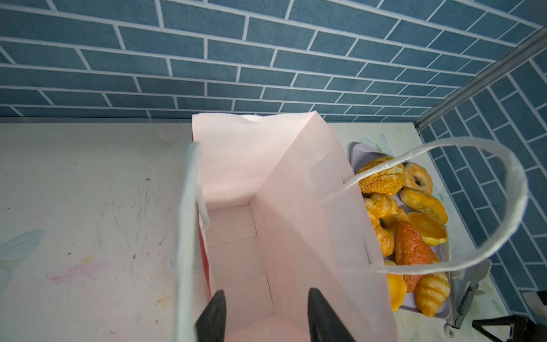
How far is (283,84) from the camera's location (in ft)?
1.401

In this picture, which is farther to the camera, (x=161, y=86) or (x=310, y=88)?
(x=310, y=88)

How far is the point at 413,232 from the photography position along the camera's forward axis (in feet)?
1.359

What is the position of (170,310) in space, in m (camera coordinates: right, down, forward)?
(-0.160, 0.193, 0.321)

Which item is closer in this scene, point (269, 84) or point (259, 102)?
point (269, 84)

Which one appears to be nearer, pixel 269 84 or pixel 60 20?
pixel 60 20

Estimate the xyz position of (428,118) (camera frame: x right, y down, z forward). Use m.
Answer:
(0.594, -0.233, 0.702)

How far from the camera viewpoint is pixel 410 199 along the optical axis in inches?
19.58

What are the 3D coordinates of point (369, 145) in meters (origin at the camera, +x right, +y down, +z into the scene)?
(0.321, -0.119, 0.593)

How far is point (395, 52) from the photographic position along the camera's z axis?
16.38 inches

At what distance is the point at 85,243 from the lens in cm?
32.0

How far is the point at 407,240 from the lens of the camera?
1.356ft

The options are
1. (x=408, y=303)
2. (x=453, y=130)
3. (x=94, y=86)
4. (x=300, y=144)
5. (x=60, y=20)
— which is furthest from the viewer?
(x=453, y=130)

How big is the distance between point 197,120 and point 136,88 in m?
0.319

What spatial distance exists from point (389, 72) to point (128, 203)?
25.11 inches

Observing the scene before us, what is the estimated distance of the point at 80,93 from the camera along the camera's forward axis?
13.64 inches

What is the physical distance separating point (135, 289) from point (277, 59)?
454mm

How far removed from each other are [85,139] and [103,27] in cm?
20.6

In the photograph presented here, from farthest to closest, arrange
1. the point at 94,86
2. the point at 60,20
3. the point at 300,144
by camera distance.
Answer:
the point at 94,86
the point at 60,20
the point at 300,144

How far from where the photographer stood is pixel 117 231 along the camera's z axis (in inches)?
13.29

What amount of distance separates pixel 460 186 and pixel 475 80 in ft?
1.012

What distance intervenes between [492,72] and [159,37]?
0.840 meters

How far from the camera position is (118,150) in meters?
0.383
